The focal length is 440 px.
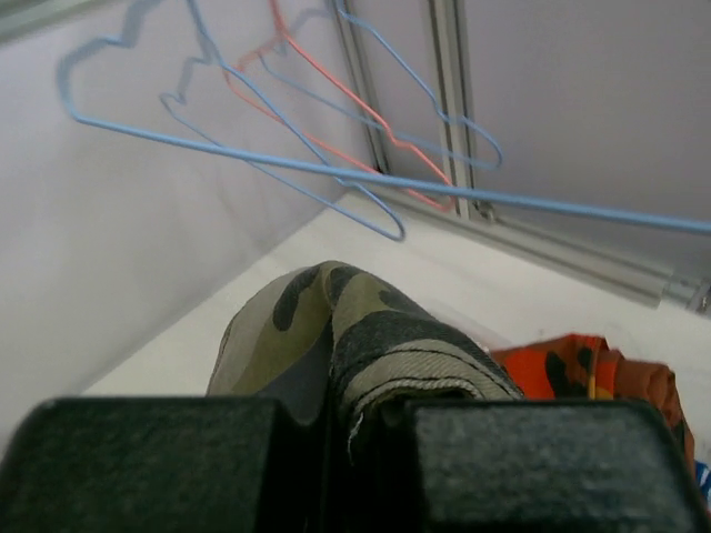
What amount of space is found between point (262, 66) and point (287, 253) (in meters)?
0.326

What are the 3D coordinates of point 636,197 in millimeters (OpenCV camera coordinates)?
(389, -95, 590)

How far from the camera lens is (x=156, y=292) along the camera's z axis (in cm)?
73.9

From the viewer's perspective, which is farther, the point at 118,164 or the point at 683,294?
the point at 118,164

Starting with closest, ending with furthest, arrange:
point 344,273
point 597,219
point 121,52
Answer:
point 344,273 → point 121,52 → point 597,219

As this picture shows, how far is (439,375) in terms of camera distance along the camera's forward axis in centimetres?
7.6

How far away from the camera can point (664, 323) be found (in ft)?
1.701

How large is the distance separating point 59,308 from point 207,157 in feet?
1.052

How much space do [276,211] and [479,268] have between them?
403 millimetres

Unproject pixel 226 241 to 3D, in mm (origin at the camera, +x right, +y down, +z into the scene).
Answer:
(-234, -46, 793)

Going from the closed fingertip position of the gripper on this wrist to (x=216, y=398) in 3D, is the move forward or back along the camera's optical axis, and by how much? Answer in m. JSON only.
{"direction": "back", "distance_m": 0.114}

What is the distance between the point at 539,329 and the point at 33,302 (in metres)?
0.704

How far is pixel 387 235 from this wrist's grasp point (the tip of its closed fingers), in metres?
0.624

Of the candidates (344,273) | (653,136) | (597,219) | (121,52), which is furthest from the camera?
(597,219)

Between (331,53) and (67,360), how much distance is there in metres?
0.690

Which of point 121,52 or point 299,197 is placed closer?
point 121,52

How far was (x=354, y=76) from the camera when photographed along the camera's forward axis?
32.97 inches

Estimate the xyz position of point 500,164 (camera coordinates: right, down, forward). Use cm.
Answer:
(24.5, -17.0, 72.3)

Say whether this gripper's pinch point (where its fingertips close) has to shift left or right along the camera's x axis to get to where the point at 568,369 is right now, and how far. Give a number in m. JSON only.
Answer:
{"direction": "right", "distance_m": 0.169}

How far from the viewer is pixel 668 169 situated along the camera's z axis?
0.538 metres

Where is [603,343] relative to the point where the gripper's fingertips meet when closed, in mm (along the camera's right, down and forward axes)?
(196, 42, 183)

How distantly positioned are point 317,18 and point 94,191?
46.7 centimetres

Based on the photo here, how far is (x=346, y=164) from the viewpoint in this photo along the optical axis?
3.017ft

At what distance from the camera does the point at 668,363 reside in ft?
1.584

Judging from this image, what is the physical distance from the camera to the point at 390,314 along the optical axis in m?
0.095

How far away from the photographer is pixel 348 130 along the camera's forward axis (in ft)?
2.929

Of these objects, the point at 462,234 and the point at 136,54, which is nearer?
the point at 136,54
